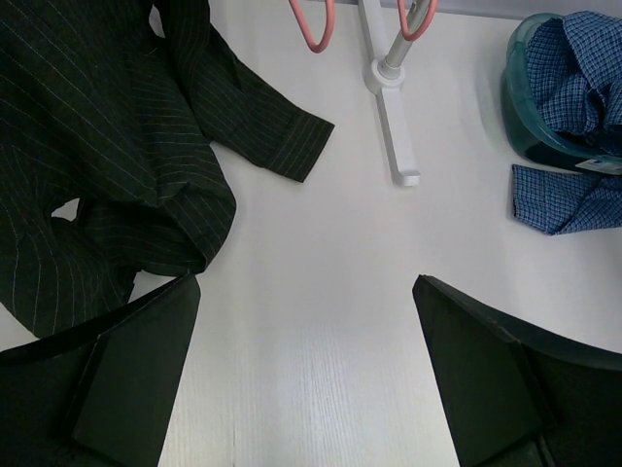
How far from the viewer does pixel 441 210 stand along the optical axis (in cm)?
53.8

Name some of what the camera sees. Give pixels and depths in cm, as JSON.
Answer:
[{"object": "teal container", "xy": [525, 126], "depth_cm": 55.2}, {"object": "black pin-striped shirt", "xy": [108, 146], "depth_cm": 27.1}]

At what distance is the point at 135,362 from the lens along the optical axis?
0.315 ft

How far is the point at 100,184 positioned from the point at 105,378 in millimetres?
246

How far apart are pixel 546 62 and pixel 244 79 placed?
1.420 ft

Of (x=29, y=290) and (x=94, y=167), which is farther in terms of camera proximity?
(x=94, y=167)

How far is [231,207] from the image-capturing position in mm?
416

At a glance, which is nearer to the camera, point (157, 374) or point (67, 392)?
point (67, 392)

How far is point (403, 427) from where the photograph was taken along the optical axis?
0.44 m

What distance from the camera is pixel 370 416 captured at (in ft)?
1.43

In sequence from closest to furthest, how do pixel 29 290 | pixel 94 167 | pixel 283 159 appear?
pixel 29 290
pixel 94 167
pixel 283 159

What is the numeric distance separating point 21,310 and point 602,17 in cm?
72.9

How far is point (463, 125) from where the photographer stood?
23.35 inches

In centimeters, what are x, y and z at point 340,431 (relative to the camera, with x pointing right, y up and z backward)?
(3.2, -22.0, -42.5)

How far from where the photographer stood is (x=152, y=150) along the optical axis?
363 millimetres

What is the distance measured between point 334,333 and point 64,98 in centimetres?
35.2

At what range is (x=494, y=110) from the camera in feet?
2.02

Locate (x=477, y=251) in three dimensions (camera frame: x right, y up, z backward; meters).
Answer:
(0.231, -0.020, -0.529)
